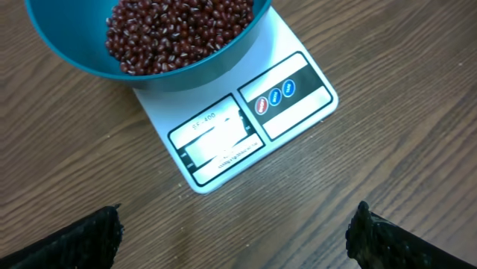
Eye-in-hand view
How much left-right adjustment before the fingers are lined up with the scale near [224, 122]? I need it in centimeters. Count left as positive.
+1.3
Up or down, in the image from the gripper's camera, to point the fingers at the bowl near [68, 21]?
up
Would the bowl near [68, 21] remain out ahead of the end effector after it moves 20 cm forward?
No.
